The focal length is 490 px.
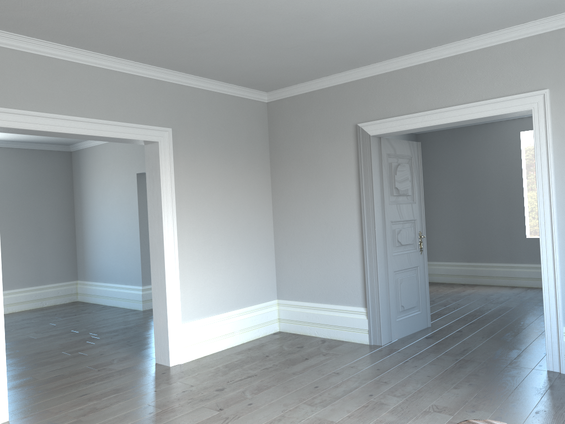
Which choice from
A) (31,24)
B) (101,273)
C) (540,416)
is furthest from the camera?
(101,273)

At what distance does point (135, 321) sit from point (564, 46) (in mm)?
5756

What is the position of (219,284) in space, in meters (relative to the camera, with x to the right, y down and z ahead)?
(-0.65, 0.78, 5.01)

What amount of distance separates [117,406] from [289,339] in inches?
82.7

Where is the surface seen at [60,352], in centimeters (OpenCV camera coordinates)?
(-235, 152, 519)

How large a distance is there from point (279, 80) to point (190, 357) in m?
2.92

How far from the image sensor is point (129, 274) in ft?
25.0

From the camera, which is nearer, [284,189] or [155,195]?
[155,195]

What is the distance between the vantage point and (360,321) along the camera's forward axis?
4923 millimetres

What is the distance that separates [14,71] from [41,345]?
3295 mm

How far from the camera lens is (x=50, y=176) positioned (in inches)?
331

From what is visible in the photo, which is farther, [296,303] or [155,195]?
[296,303]

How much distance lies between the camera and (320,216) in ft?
17.2

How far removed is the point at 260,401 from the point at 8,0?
312 cm

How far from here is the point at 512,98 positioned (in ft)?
13.0

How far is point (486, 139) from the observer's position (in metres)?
8.01

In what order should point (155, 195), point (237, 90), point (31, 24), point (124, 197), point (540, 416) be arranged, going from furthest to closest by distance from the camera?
point (124, 197) → point (237, 90) → point (155, 195) → point (31, 24) → point (540, 416)

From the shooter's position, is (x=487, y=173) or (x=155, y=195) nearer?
(x=155, y=195)

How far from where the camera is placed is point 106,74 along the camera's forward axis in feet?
13.6

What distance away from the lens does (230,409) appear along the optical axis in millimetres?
3407

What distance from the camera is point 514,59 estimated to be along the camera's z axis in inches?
156

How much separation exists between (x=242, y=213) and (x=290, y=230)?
60 cm

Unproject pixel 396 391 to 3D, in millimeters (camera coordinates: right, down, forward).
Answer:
(837, 1338, 3593)
